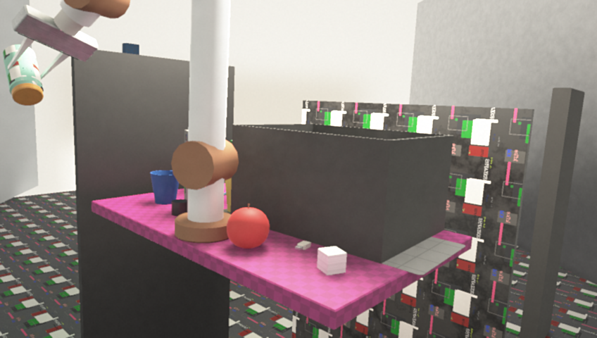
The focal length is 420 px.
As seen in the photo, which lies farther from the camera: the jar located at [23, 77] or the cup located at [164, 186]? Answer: cup
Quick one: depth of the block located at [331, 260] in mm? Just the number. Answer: 686
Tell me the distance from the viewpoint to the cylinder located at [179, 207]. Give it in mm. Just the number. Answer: 989
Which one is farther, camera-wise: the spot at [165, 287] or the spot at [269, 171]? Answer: spot at [165, 287]
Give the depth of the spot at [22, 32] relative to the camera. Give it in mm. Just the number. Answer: 875
